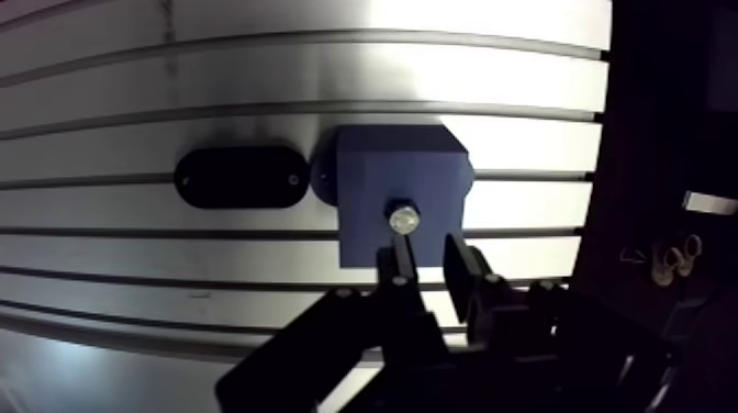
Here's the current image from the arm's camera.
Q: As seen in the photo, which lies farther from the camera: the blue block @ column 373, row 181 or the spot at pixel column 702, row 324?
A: spot at pixel column 702, row 324
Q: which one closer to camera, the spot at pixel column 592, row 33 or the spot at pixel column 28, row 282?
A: spot at pixel column 592, row 33
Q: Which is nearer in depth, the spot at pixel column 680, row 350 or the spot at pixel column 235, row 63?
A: spot at pixel column 235, row 63
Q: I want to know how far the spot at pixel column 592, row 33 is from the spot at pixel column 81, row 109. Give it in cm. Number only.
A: 40.3
